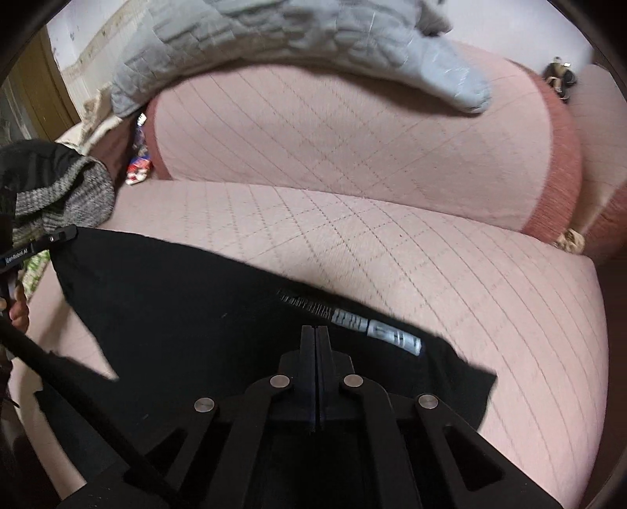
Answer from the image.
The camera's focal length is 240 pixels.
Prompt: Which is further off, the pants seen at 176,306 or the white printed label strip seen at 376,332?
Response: The pants sits farther back.

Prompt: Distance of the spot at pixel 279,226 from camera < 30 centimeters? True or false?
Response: True

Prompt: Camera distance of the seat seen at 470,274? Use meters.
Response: I'd say 0.198 meters.

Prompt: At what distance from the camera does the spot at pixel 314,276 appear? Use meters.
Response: It's roughly 0.217 meters from the lens.

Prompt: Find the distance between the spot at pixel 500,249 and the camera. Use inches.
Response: That's 8.2 inches.

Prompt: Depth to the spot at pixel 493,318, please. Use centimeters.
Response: Approximately 17.0 centimeters.

